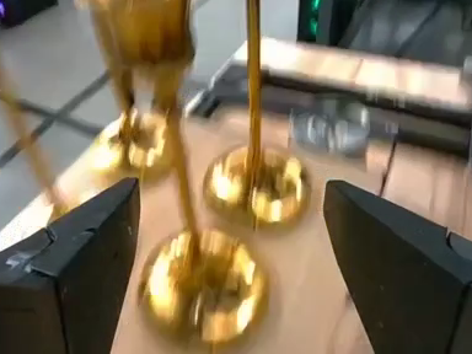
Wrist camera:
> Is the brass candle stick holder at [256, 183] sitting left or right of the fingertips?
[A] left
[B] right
B
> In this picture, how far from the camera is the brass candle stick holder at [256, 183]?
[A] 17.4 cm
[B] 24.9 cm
B
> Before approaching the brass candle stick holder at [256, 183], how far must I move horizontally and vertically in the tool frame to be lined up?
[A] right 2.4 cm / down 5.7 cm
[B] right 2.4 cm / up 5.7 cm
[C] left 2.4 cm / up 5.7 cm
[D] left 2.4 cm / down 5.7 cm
A
